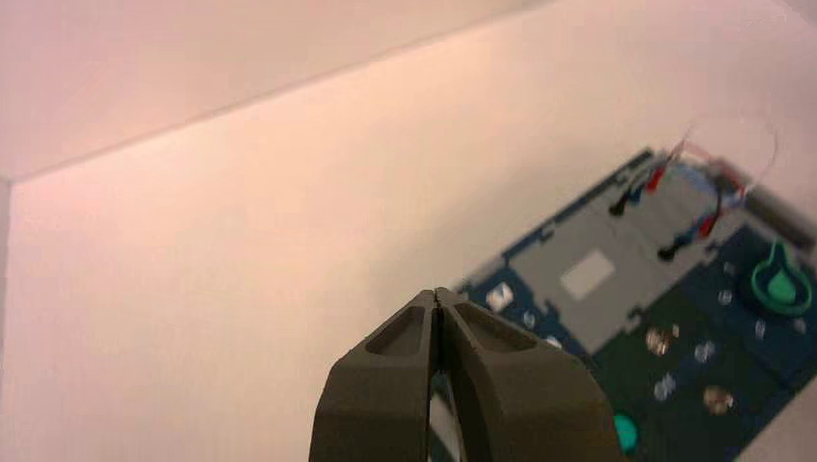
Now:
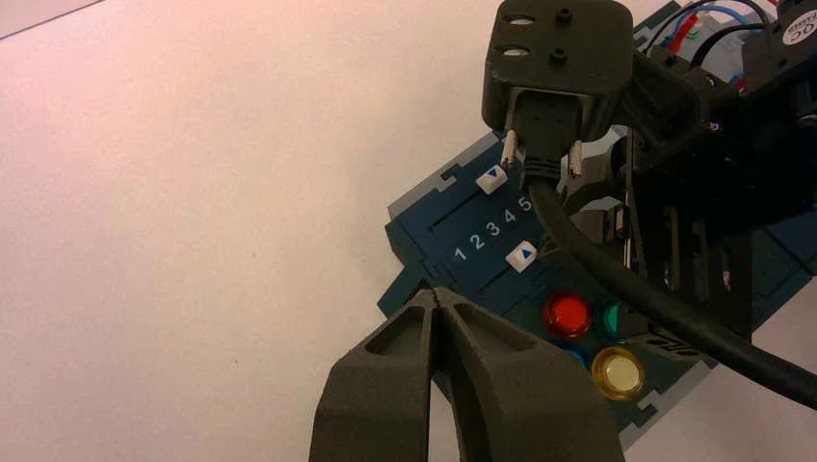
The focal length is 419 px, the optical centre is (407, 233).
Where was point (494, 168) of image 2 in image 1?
[502, 288]
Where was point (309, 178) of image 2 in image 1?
[337, 285]
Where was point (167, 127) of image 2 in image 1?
[215, 236]
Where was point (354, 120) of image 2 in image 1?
[378, 235]
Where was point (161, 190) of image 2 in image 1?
[205, 291]
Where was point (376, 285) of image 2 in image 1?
hidden
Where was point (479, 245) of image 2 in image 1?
hidden
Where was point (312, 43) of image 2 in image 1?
[345, 168]
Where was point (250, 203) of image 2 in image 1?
[283, 306]
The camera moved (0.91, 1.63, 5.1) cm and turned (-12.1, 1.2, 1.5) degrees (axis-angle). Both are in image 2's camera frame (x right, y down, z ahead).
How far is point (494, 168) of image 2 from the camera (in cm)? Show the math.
Match in image 1: (502, 288)
Lens distortion: small
Without the rotation = (502, 288) rotated by (12.1, -1.2, -1.5) degrees = (493, 197)
Shift in y = 197 - 168 = 29 px
Pixels from centre = 197 - 233 = -36 px
Depth = (focal length * move down - pixels from centre * move ahead) / shift = (419 * 1.63 - (-36) * 5.1) / 29 = (682.97 - (-183.6)) / 29 = 866.57 / 29 = 29.9 cm
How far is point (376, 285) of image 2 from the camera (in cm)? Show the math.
Match in image 1: hidden, so can't triangulate
Estimated depth: about 37.4 cm
